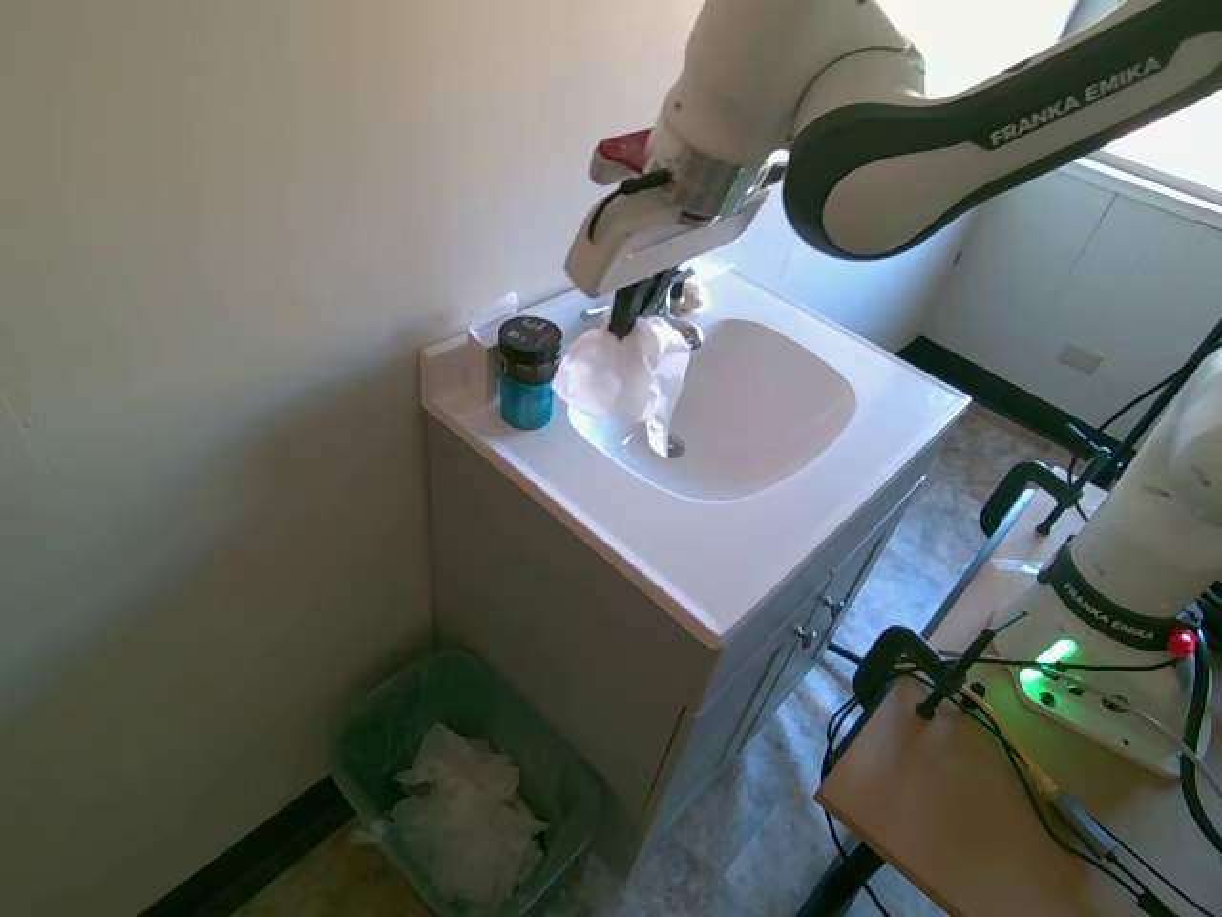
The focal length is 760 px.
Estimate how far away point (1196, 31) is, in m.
0.387
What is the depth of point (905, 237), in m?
0.468
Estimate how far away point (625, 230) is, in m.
0.548
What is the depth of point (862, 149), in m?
0.437
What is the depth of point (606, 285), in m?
0.592
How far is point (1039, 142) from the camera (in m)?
0.428
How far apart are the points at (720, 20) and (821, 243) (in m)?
0.153
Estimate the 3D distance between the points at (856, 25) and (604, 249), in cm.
21.4
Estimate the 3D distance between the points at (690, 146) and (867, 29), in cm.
13.1
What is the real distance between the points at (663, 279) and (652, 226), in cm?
11.1
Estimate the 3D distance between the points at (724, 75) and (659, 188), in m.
0.092
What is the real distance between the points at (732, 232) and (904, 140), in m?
0.255
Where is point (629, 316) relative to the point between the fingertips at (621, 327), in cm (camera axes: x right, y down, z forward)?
0.7, -0.5, -3.4
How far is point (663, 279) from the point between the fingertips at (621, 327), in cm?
7.2
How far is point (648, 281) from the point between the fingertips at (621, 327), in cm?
7.9
